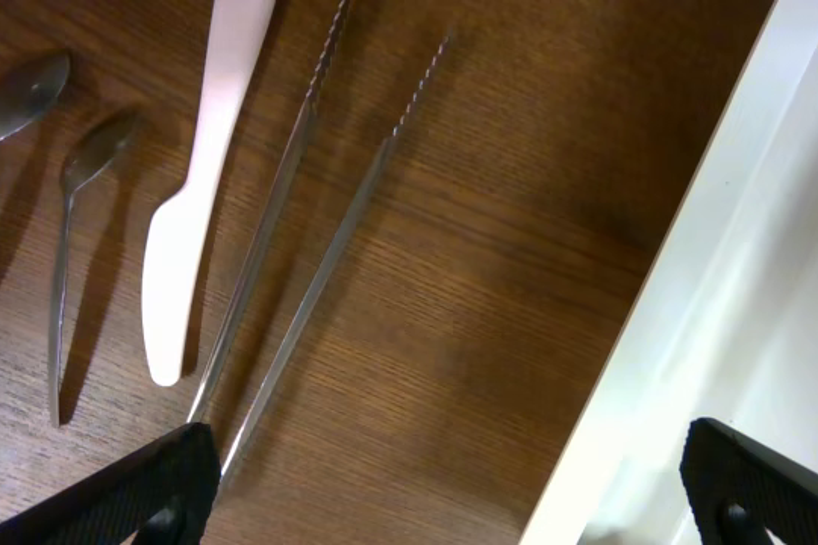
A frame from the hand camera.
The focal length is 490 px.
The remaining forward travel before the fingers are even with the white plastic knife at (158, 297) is 10 cm.
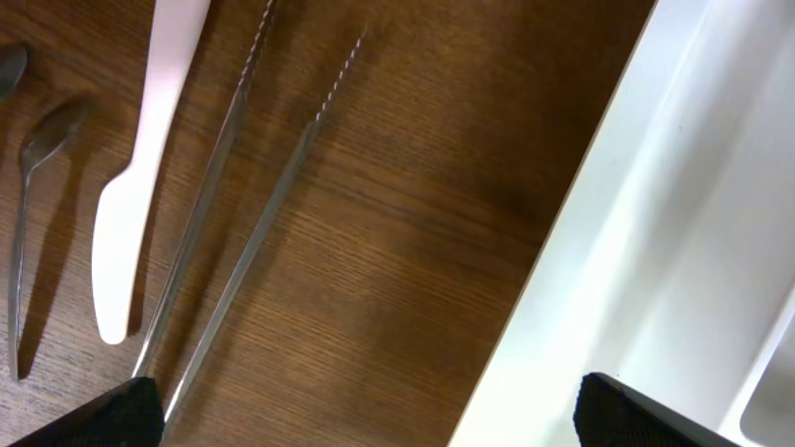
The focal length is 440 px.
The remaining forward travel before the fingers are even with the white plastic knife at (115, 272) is 10 cm.
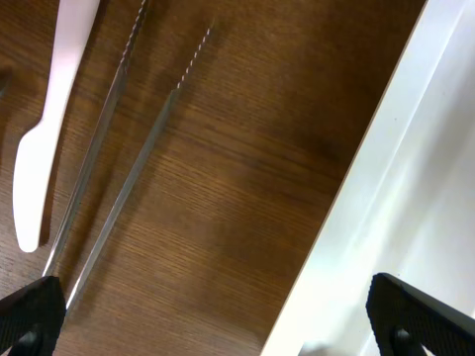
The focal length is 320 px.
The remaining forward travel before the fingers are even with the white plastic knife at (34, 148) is 11 cm.
